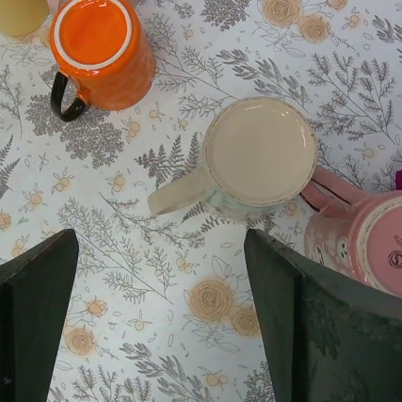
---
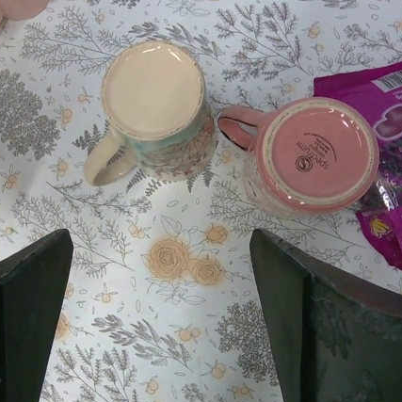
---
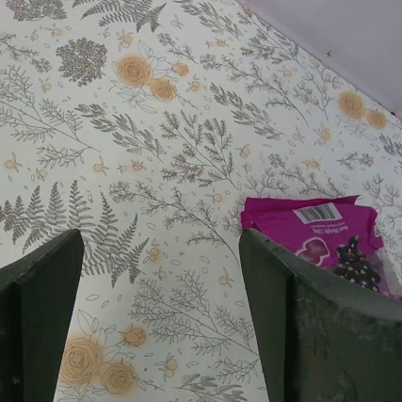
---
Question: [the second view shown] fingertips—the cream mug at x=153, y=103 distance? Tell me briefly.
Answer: Measured at the fingertips, my distance to the cream mug at x=153, y=103 is 14 cm.

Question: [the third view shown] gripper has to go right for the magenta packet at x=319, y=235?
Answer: Yes.

